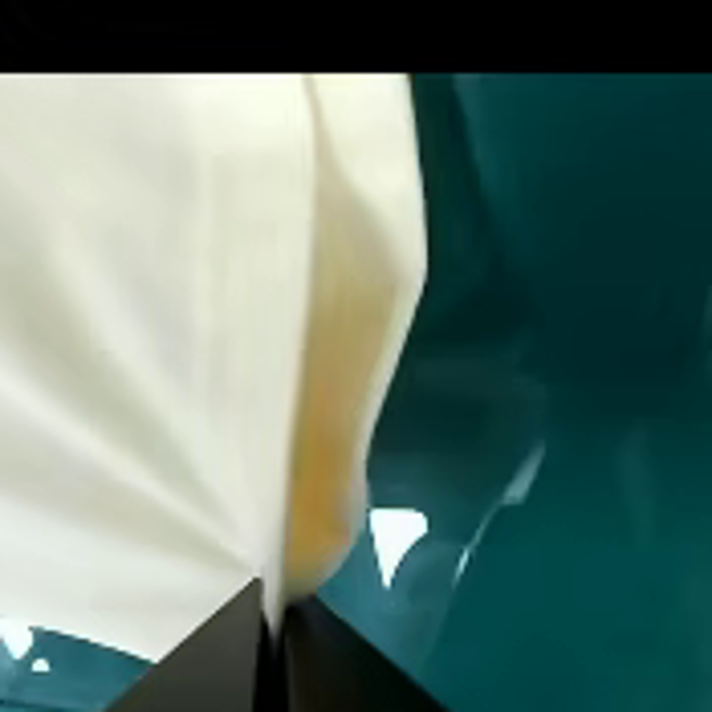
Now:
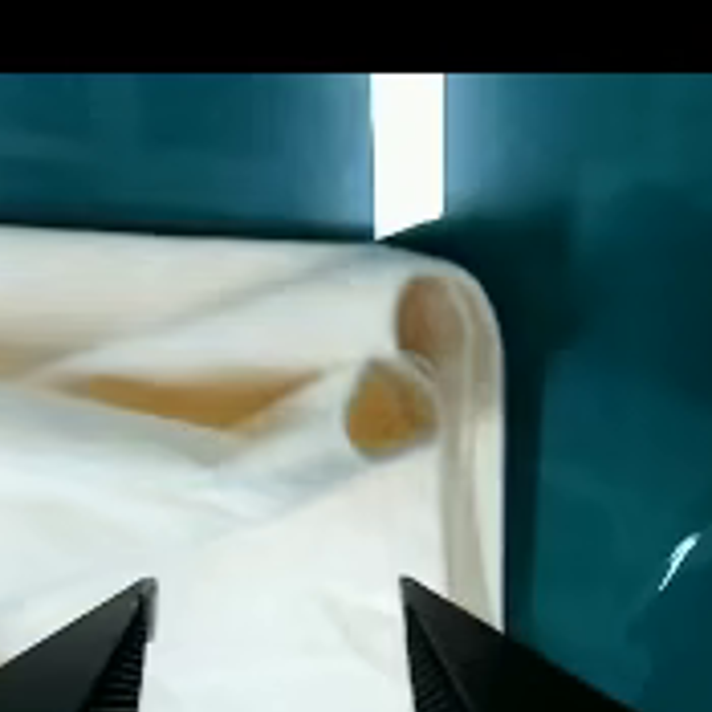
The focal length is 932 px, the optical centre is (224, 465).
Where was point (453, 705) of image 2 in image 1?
on the gripper
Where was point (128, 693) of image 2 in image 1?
on the gripper
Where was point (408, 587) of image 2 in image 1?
on the gripper
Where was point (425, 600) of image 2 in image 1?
on the gripper
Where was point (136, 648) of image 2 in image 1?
on the gripper
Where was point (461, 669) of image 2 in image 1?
on the gripper
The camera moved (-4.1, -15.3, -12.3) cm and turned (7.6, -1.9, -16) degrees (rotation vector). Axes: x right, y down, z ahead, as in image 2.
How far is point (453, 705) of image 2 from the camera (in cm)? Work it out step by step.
In image 1: it moves with the camera, so can't triangulate
Depth by eye ≈ 13.2 cm
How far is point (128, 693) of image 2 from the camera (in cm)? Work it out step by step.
In image 1: it moves with the camera, so can't triangulate
Depth by eye ≈ 15.2 cm
